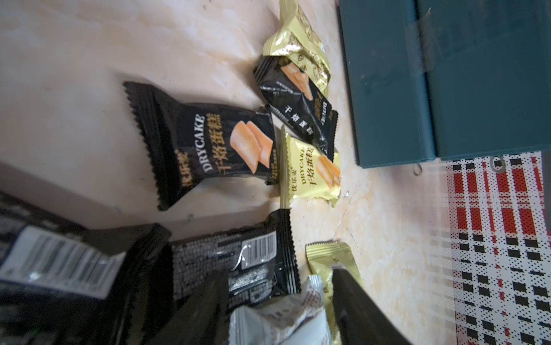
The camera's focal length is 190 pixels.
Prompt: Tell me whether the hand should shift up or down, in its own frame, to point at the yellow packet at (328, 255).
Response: Down

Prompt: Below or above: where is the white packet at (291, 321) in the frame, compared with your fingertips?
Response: Below

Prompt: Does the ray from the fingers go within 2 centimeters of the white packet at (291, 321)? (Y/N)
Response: N

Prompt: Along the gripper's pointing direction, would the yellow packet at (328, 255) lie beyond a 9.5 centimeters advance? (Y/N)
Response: N

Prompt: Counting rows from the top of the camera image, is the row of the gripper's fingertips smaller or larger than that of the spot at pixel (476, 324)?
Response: Smaller

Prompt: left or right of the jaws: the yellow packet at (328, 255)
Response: Right

